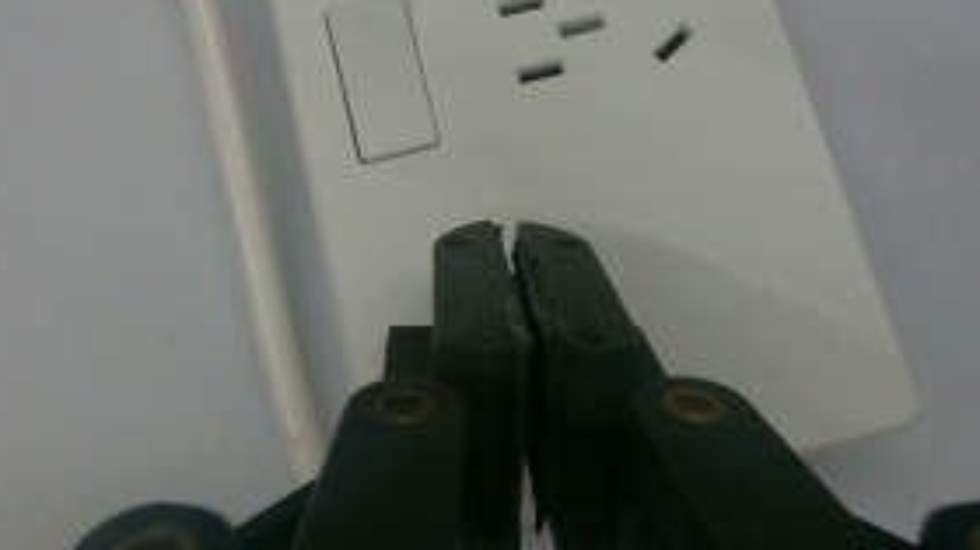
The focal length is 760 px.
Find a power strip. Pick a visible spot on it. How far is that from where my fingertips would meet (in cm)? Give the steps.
Where the fingertips would meet: pixel (499, 285), depth ≈ 11.2 cm
Power strip: pixel (540, 64), depth ≈ 12.7 cm
Forward = object depth − fingertip depth = 12.7 − 11.2 = 1.5 cm
Right of the fingertips ≈ 0.8 cm
Down from the fingertips ≈ -3.6 cm
Total distance = √(forward² + right² + down²) = √(1.5² + 0.8² + (-3.6)²) = 4.0 cm
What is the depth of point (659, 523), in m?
0.064
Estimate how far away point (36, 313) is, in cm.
14.7
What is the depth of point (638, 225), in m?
0.121
